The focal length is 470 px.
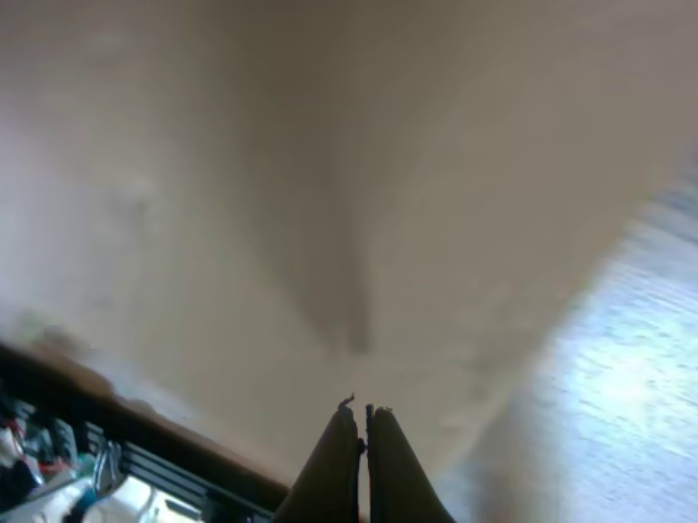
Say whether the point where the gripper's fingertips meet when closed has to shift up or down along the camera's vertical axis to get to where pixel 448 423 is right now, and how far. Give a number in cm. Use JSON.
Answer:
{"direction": "down", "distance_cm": 6.5}

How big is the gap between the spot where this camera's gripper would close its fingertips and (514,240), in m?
0.146

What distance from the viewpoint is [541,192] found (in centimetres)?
19.9

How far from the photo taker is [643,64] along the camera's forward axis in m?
0.163

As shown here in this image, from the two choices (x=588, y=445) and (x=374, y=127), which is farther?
(x=588, y=445)

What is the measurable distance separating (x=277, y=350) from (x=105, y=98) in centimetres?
17.5

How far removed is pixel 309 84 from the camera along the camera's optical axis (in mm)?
209

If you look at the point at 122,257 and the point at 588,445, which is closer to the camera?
the point at 588,445

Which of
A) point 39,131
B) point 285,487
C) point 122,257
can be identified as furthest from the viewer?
point 285,487

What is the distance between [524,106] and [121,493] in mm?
483

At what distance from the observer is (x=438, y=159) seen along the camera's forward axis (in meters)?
0.206

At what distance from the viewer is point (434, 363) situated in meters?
0.267

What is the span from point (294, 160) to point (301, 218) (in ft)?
0.103

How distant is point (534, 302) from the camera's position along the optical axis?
0.742ft

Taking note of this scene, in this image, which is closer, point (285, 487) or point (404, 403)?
point (404, 403)

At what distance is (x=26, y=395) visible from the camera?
1.336ft

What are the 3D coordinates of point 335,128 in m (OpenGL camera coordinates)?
(-0.006, 0.061, -0.215)

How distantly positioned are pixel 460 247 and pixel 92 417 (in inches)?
14.00

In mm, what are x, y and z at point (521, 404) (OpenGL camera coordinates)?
(97, -81, -262)

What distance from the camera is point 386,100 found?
0.200 m

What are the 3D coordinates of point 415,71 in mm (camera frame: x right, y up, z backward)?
(27, 77, -191)

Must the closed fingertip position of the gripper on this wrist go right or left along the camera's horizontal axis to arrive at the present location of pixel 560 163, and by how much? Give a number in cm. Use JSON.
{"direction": "right", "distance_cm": 8.4}

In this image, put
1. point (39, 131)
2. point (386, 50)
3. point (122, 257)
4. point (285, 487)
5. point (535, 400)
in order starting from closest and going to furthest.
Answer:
point (386, 50) → point (535, 400) → point (39, 131) → point (122, 257) → point (285, 487)

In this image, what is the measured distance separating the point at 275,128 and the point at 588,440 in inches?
9.36

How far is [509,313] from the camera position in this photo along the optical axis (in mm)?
234

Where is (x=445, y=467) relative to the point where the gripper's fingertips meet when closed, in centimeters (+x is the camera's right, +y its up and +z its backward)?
(6.1, -10.2, -21.5)

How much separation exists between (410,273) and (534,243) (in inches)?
2.46
